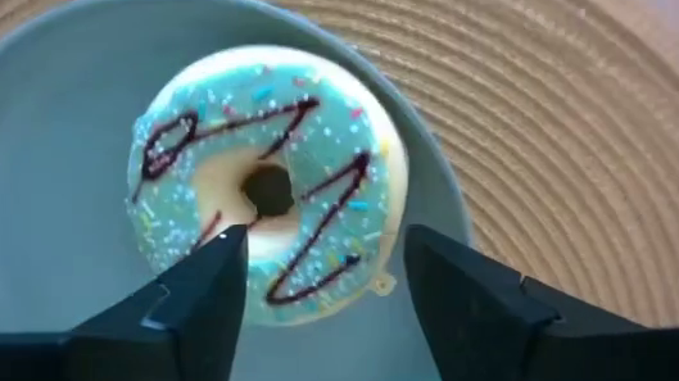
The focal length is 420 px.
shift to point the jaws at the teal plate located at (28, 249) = 10.9 centimetres left, then 2.3 centimetres down
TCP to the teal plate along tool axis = 3.9 centimetres
